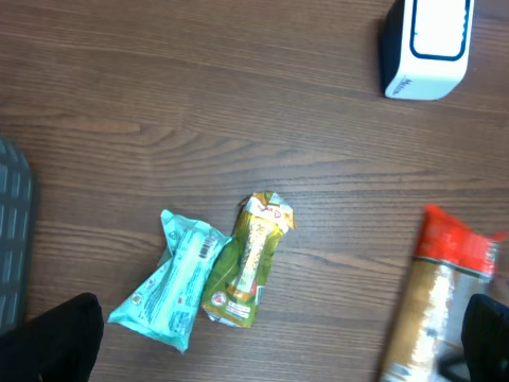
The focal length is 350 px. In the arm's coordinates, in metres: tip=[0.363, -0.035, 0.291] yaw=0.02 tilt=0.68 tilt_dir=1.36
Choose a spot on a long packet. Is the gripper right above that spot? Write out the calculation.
Long packet: at (237, 281)
Where the gripper would land: (227, 276)
Error right in the picture: about 0.010 m
Error up in the picture: about -0.005 m
Picture right, in the arm's axes = (cos(yaw), sin(yaw)) = (cos(0.02), sin(0.02)) = (1.000, 0.020)
Picture up, in the arm's axes = (-sin(yaw), cos(yaw)) = (-0.020, 1.000)
Move = error right * picture right + error up * picture up = 0.010 * (1.000, 0.020) + (-0.005) * (-0.020, 1.000) = (0.010, -0.005) m
Target = tip + move = (0.363, -0.035) + (0.010, -0.005) = (0.373, -0.040) m
Distance to move = sqrt(0.010^2 + (-0.005)^2) = 0.011 m
Lined up (within 0.02 m)? 0.011 < 0.02, so yes
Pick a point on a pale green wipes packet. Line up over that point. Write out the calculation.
Pale green wipes packet: at (159, 311)
Where the gripper would land: (227, 276)
Error right in the picture: about -0.065 m
Error up in the picture: about -0.034 m
Picture right, in the arm's axes = (cos(yaw), sin(yaw)) = (cos(0.02), sin(0.02)) = (1.000, 0.020)
Picture up, in the arm's axes = (-sin(yaw), cos(yaw)) = (-0.020, 1.000)
Move = error right * picture right + error up * picture up = -0.065 * (1.000, 0.020) + (-0.034) * (-0.020, 1.000) = (-0.064, -0.035) m
Target = tip + move = (0.363, -0.035) + (-0.064, -0.035) = (0.299, -0.070) m
Distance to move = sqrt((-0.064)^2 + (-0.035)^2) = 0.073 m
Lined up before moving (within 0.02 m)? 0.073 >= 0.02, so no
